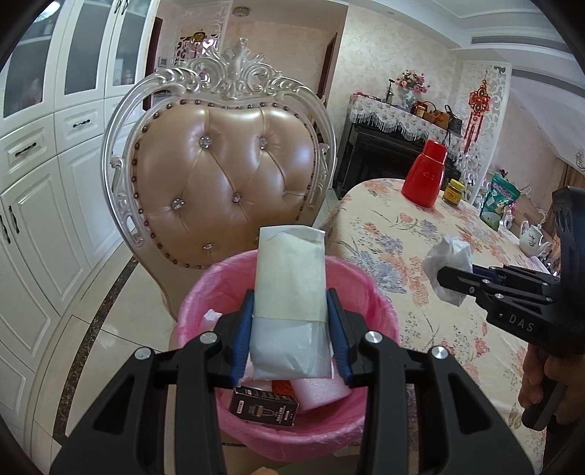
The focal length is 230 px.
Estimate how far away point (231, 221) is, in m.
0.468
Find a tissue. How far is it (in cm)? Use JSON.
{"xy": [289, 338], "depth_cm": 9.5}
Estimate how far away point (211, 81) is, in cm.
35.8
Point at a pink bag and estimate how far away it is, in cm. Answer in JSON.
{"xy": [324, 429], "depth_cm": 14.2}
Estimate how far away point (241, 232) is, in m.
0.500
